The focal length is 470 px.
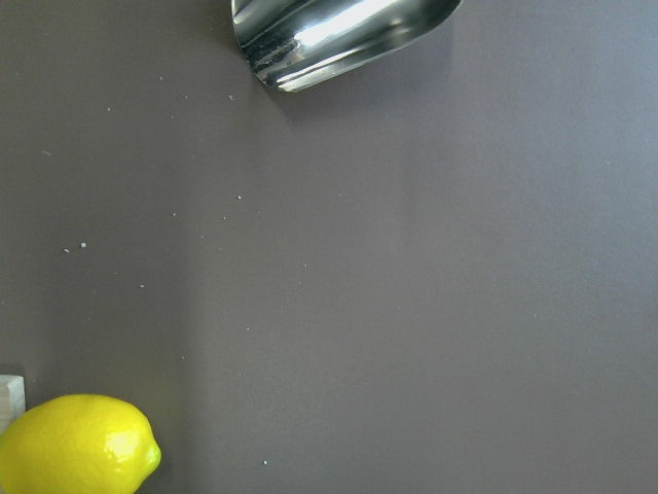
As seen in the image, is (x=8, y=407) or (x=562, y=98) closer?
(x=8, y=407)

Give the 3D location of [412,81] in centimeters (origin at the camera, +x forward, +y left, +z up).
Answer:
(31.4, -5.5, 10.8)

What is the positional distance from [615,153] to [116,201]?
33.9 cm

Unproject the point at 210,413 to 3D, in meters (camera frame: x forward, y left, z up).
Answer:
(0.321, 0.080, -0.114)

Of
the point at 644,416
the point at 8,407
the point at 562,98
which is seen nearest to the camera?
the point at 8,407

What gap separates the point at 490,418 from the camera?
0.341 metres

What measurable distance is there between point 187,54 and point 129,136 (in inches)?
2.51

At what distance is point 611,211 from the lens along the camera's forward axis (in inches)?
13.20

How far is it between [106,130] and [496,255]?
270 millimetres

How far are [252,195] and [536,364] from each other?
0.767 feet

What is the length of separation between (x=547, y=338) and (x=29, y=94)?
381 millimetres

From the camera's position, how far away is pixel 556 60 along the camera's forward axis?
0.321 meters

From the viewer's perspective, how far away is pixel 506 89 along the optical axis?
0.320m

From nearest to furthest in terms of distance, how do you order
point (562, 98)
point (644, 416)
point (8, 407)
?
point (8, 407) < point (562, 98) < point (644, 416)

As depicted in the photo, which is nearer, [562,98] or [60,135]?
[60,135]

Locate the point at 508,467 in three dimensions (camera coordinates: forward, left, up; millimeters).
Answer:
(346, -131, -163)

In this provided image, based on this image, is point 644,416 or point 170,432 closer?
point 170,432

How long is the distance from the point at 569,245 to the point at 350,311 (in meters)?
0.162

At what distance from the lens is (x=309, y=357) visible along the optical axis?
324 millimetres

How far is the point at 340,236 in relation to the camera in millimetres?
319

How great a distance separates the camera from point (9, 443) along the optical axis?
264 millimetres

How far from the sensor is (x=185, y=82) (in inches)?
11.81

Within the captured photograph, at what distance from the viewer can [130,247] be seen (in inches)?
12.06
